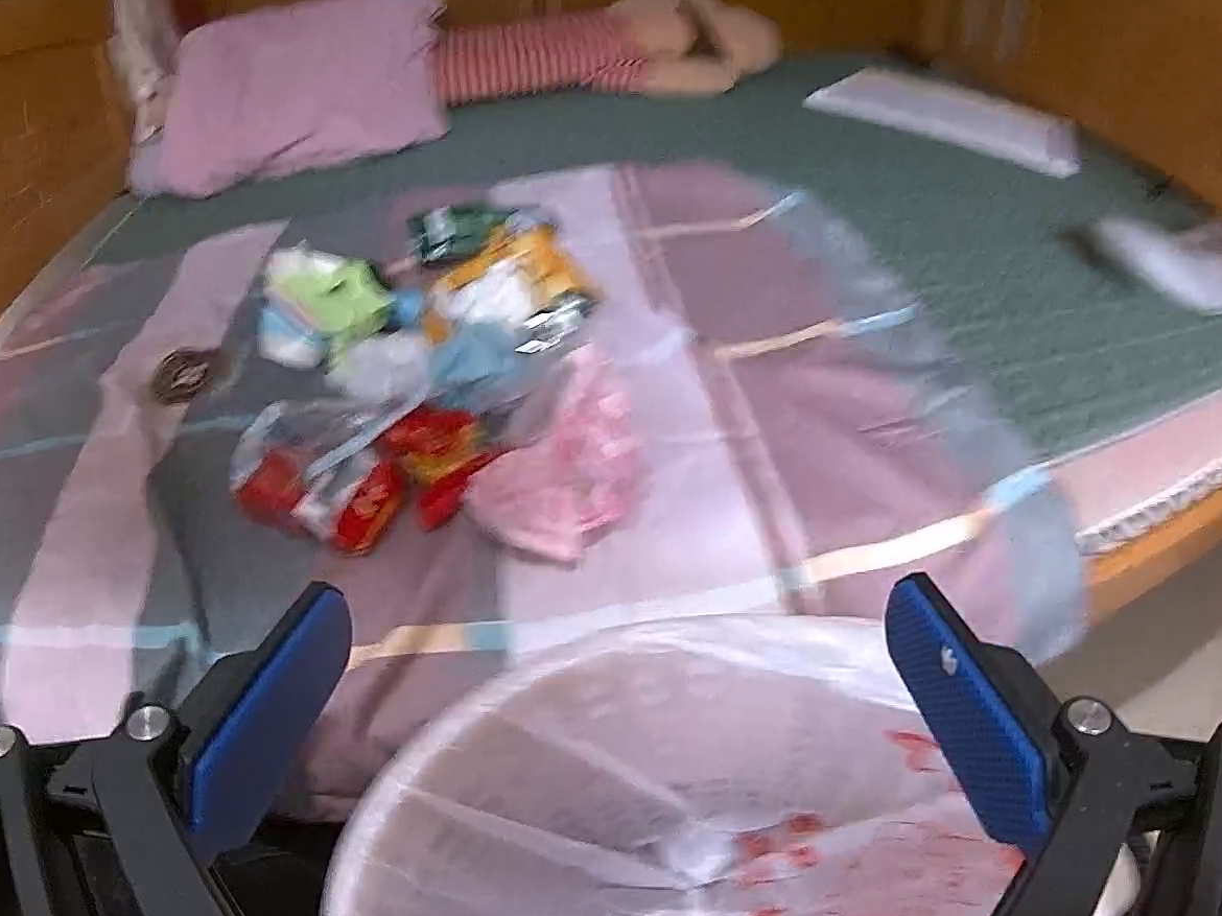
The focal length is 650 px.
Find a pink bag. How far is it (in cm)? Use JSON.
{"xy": [567, 477], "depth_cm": 34.7}
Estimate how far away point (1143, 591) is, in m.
0.39
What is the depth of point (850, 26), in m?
1.47
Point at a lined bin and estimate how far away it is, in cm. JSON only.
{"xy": [674, 850], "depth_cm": 33.4}
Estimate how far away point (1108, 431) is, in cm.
40.1
